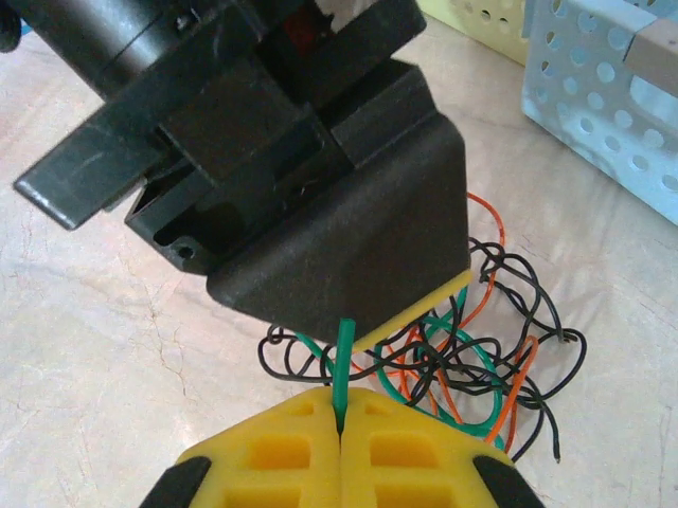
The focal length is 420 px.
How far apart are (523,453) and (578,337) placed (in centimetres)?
5.4

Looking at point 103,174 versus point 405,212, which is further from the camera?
point 405,212

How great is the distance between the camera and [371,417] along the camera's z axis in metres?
0.076

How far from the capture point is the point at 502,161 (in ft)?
0.741

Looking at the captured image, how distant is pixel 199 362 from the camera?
210mm

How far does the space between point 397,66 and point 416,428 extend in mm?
64

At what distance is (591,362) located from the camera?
168 millimetres

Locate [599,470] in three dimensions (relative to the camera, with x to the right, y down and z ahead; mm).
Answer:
(97, 79, 151)

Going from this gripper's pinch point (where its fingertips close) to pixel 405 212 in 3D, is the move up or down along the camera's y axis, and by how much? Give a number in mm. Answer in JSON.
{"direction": "up", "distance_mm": 44}

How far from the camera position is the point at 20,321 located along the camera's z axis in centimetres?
25.1

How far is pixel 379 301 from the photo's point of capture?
9.4cm

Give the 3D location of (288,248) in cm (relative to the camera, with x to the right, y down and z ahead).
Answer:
(-0.9, -0.1, 8.1)

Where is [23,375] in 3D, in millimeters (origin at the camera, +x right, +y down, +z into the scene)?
(-174, 67, 231)

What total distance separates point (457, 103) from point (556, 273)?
0.406ft

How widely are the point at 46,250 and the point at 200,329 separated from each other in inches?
5.61

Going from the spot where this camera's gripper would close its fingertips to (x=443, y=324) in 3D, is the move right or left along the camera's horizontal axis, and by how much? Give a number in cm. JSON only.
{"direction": "right", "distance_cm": 4.6}

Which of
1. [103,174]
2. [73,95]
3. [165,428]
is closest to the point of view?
[103,174]

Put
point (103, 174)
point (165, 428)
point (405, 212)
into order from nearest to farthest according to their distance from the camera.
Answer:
point (103, 174)
point (405, 212)
point (165, 428)

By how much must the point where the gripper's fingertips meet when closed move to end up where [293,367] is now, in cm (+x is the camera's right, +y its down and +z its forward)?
(-2.0, 1.8, 10.4)

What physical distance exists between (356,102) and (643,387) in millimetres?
164

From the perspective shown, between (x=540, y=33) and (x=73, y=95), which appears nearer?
(x=540, y=33)

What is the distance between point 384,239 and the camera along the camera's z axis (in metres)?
0.085

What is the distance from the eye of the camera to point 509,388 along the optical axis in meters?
0.163

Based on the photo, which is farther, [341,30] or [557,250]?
[557,250]

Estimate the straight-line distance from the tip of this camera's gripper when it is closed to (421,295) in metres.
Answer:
0.032

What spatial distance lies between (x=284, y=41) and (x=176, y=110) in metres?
0.022

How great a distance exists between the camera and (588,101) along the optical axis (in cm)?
18.4
